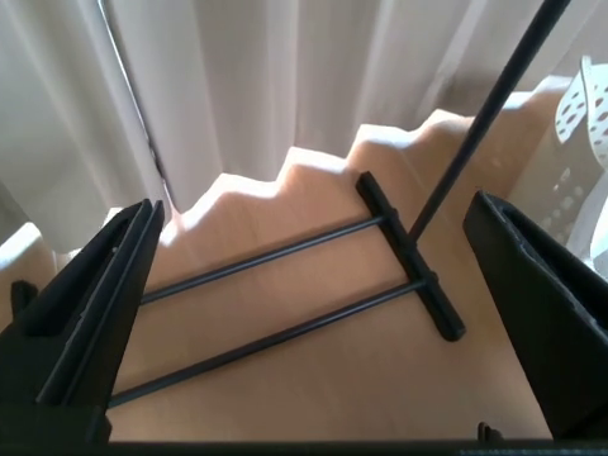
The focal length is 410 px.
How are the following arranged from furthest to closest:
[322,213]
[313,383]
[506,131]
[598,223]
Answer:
[506,131], [322,213], [313,383], [598,223]

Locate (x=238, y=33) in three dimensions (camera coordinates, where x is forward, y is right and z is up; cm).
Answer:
(62.9, -10.0, 29.8)

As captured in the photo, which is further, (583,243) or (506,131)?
(506,131)

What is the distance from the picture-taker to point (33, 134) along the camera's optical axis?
0.623 meters

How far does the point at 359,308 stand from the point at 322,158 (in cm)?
38.5

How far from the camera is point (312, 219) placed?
0.939 metres

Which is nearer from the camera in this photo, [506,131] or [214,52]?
[214,52]

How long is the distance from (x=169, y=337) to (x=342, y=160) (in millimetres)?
572

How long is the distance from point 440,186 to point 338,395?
0.409 m

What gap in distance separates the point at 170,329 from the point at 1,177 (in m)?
0.387

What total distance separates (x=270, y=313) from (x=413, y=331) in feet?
0.928

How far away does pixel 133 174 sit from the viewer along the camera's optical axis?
2.380ft

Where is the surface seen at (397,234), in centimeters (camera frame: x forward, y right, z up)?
(90.2, 20.0, -1.5)

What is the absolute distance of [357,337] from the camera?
0.808 meters

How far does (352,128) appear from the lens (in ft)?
3.015

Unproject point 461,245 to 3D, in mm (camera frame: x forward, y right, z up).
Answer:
(932, 348, -38)

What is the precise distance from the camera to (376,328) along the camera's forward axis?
82.0 cm

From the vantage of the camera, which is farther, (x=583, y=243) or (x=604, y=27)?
(x=604, y=27)

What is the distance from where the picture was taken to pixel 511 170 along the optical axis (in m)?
1.054

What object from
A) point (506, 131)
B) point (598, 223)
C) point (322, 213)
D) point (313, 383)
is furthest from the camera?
point (506, 131)

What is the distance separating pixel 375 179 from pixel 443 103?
10.81 inches

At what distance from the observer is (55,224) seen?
76.2cm

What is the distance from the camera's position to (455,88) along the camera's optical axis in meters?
1.028
